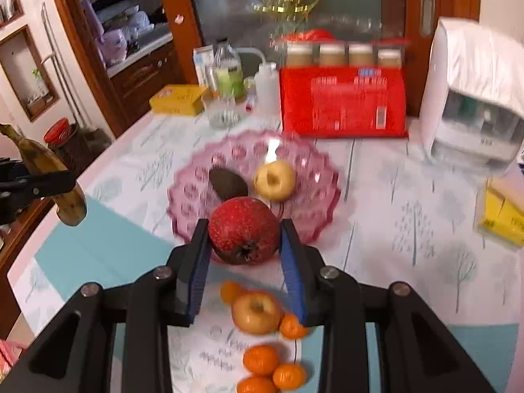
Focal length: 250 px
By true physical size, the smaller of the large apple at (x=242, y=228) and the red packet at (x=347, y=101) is the large apple.
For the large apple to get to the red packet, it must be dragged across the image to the right.
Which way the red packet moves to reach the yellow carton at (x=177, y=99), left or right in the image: left.
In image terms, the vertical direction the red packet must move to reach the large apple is down.
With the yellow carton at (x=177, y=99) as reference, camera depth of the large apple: closer.
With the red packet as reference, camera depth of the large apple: closer.
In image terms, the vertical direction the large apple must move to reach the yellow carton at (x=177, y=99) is up.
